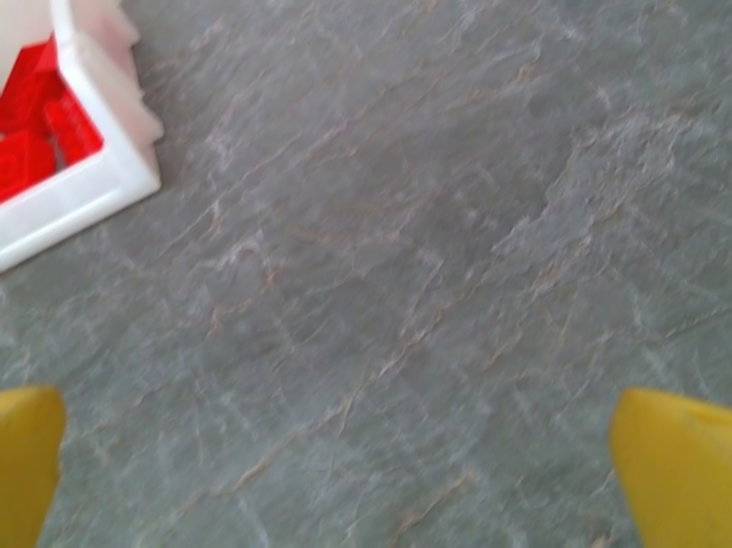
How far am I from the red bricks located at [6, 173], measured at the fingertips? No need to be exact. Measured at the fingertips, my distance to the red bricks located at [6, 173] is 10 in.
